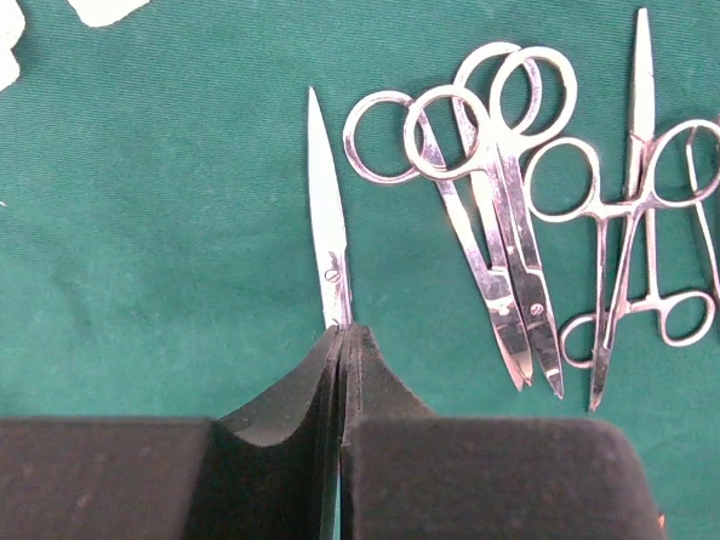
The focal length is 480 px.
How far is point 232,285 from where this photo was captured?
0.169 m

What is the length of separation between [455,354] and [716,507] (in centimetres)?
18.3

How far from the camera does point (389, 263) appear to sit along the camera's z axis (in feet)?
0.546

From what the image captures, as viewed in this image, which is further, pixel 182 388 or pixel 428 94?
pixel 182 388

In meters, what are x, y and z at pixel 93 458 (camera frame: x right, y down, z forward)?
(-0.018, 0.012, 0.031)

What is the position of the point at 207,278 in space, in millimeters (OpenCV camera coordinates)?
(-53, 3, 167)

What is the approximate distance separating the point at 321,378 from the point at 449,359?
9.9 cm

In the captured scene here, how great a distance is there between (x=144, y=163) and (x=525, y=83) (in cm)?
11.7

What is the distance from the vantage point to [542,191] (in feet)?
0.509

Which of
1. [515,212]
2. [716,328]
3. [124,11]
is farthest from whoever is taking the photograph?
[716,328]

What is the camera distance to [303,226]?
159 mm

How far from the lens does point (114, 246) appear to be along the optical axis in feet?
0.522

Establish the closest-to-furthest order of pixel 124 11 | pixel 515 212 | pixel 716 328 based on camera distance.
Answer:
pixel 124 11 < pixel 515 212 < pixel 716 328

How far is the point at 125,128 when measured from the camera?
14.1 centimetres

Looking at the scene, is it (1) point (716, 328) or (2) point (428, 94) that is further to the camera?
(1) point (716, 328)

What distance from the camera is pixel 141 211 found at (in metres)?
0.154

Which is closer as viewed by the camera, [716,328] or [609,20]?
[609,20]

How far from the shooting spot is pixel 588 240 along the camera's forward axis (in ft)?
0.540

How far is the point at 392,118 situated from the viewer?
142 millimetres

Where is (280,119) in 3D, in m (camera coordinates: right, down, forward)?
(-0.023, -0.044, 0.142)

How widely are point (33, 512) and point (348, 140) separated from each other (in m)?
0.129

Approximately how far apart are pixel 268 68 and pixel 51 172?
7.5 cm

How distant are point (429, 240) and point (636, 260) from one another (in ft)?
0.252
